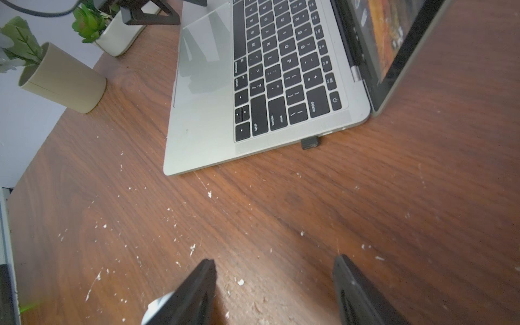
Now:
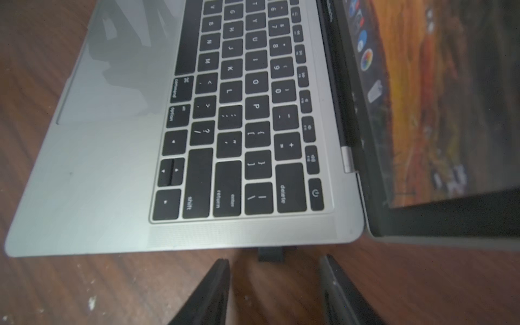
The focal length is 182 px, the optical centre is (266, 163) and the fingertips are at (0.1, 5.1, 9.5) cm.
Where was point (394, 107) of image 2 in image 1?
[373, 18]
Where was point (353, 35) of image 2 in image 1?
out of view
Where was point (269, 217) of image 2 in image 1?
[305, 122]
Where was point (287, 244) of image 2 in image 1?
[319, 133]
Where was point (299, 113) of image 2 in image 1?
[318, 56]
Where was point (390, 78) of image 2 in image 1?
[369, 2]
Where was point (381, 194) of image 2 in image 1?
[375, 79]
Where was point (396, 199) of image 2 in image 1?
[382, 74]
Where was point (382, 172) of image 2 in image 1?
[374, 66]
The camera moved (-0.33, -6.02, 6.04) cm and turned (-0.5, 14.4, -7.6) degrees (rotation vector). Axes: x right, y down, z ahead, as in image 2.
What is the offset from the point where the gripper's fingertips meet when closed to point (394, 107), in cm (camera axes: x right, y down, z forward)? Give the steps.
Match in image 1: (373, 18)
Lens distortion: small, but non-square pixels can throw off triangulation
Estimated depth ≈ 8.0 cm
Right of the camera = (x − centre x) × depth / focal length = (394 − 266) × 8.0 / 182 = 5.6 cm
Down from the camera = (y − centre y) × depth / focal length = (107 − 163) × 8.0 / 182 = -2.5 cm
From the fingertips = (right, down, depth) − fingertips = (5.6, -2.5, 8.0) − (0.1, 5.1, 9.5) = (5.5, -7.6, -1.5) cm
Would the fingertips close on that exact spot? no
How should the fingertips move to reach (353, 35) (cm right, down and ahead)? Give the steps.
Match in image 1: out of view, so can't triangulate
Estimated depth ≈ 10.3 cm
Right of the camera ≈ 4.9 cm
Down from the camera ≈ -6.7 cm
From the fingertips = (right, down, depth) − fingertips = (4.9, -6.7, 10.3) − (0.1, 5.1, 9.5) = (4.8, -11.8, 0.8) cm
Would the fingertips close on that exact spot? no
